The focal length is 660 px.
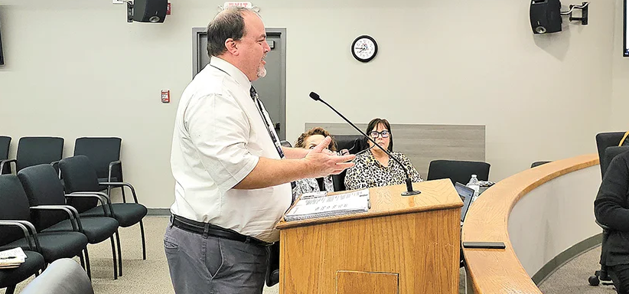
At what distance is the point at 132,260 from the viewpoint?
5.46 metres

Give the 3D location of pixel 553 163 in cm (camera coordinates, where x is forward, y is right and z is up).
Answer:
(531, 192, -13)

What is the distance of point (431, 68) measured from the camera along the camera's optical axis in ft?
23.4

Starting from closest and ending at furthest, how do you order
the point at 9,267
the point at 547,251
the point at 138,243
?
the point at 9,267, the point at 547,251, the point at 138,243

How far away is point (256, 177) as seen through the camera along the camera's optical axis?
6.42ft

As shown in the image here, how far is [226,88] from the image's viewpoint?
2050 mm

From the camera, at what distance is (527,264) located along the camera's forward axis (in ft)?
13.3

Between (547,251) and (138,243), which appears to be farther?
(138,243)

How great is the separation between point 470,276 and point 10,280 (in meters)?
2.70

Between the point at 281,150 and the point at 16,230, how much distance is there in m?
2.69

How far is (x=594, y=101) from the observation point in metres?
6.98

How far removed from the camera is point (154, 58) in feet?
24.3

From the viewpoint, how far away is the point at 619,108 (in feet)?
22.5

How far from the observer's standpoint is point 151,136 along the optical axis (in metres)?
7.46

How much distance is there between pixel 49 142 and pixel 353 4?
3.73 metres

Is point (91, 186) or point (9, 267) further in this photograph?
point (91, 186)

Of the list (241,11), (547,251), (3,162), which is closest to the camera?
(241,11)

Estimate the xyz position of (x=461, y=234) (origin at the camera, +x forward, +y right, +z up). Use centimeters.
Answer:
(250, 56, -33)

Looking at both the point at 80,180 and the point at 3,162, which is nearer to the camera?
the point at 80,180

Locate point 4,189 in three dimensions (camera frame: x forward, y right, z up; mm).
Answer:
(4193, -1982, -271)

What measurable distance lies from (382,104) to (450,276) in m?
5.54

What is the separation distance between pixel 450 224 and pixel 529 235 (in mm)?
2563

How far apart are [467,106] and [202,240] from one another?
17.9ft
